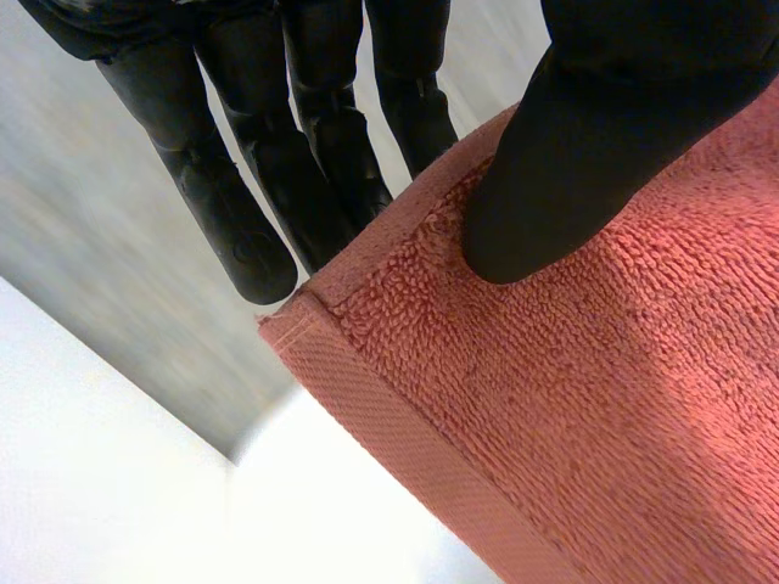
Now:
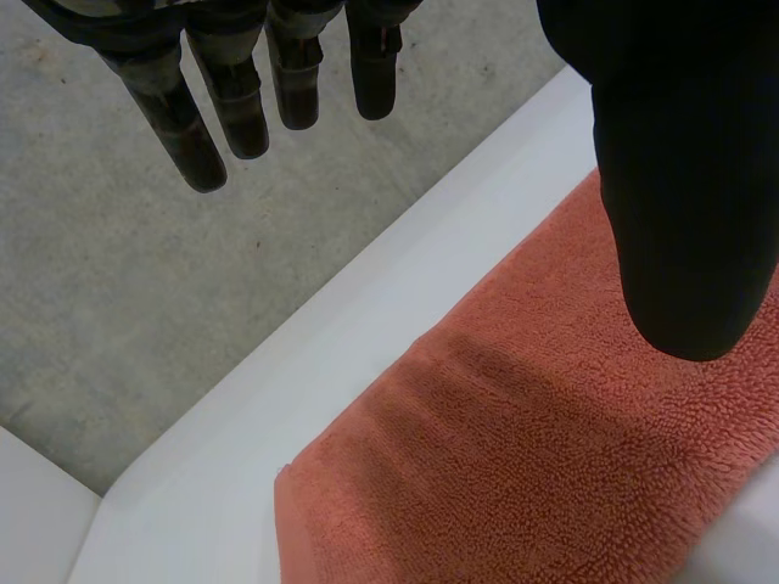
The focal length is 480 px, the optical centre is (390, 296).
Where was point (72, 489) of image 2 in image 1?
[209, 452]
